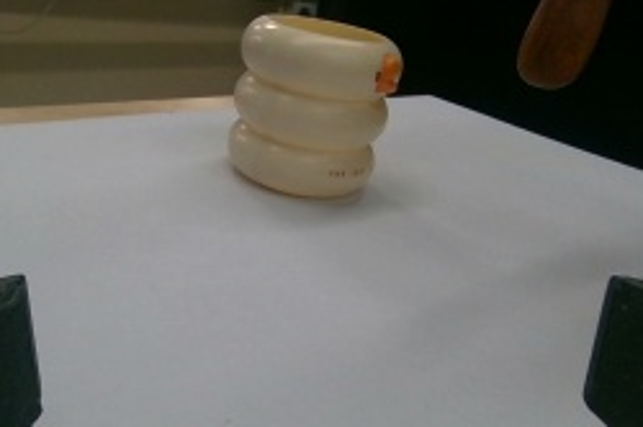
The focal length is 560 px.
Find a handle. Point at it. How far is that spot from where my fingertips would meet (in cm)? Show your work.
Where the fingertips would meet: pixel (302, 295), depth ~ 11.2 cm
Handle: pixel (572, 11), depth ~ 24.6 cm
Forward = object depth - fingertip depth = 24.6 - 11.2 = 13.4 cm
Right of the fingertips ~ 13.2 cm
Down from the fingertips ~ -12.4 cm
Straight-line distance = sqrt(forward**2 + right**2 + down**2) = sqrt(13.4**2 + 13.2**2 + (-12.4)**2) = 22.5 cm
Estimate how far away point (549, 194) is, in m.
0.458
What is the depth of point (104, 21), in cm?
153.1
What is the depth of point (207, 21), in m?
1.705
